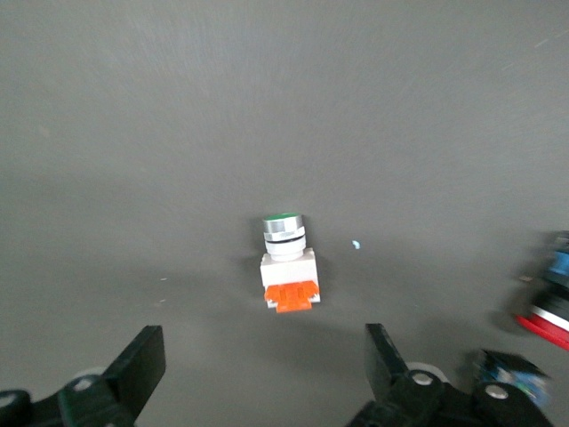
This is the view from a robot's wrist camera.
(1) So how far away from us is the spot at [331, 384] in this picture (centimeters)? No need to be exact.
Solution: 27 cm.
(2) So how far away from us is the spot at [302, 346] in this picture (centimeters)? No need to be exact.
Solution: 27 cm.
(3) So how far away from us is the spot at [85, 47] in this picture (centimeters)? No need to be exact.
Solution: 23 cm.
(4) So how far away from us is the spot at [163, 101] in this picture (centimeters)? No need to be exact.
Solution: 23 cm.
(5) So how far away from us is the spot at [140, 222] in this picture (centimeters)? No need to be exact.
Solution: 25 cm.
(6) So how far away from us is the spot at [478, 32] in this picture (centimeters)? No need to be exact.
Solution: 22 cm.
